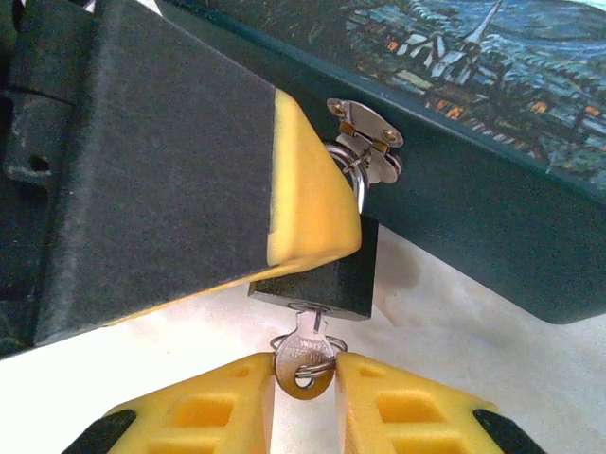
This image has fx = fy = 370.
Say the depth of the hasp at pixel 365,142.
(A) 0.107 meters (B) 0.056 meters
(A)
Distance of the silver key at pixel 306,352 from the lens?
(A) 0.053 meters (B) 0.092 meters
(B)
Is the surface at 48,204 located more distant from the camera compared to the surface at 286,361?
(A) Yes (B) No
(B)
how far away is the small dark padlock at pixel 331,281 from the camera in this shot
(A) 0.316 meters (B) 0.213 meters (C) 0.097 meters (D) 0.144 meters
(C)
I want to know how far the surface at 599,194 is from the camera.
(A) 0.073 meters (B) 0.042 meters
(A)
